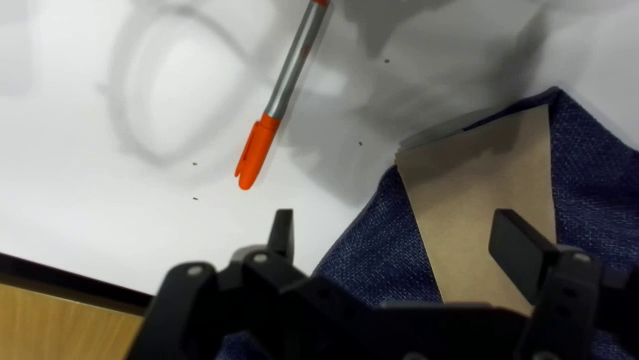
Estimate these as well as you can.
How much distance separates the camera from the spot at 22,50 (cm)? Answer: 20.5 cm
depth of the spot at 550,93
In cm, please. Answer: 24.6 cm
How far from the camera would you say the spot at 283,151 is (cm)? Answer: 25.6 cm
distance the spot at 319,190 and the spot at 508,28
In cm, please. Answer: 16.2 cm
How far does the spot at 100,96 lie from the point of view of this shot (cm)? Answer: 22.3 cm
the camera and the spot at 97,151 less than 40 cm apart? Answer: Yes
